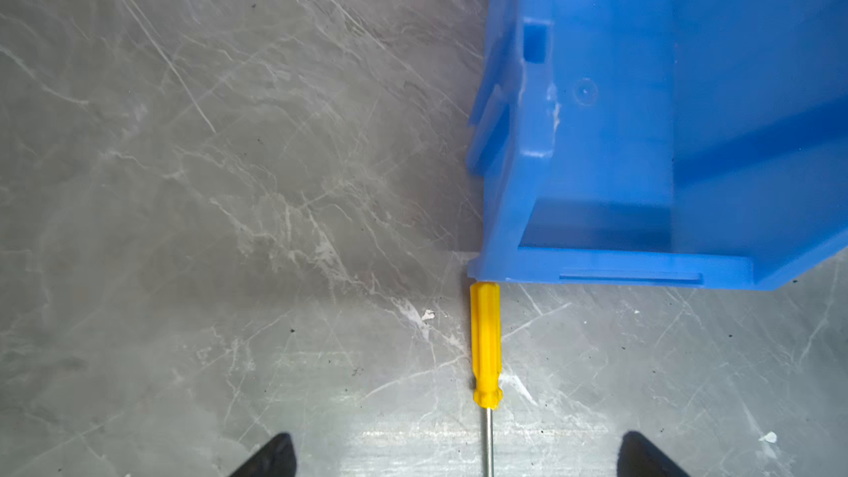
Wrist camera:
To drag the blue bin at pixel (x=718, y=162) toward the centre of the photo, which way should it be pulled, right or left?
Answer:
Left.
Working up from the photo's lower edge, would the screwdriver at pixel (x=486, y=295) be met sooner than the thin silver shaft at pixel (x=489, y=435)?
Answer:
No.
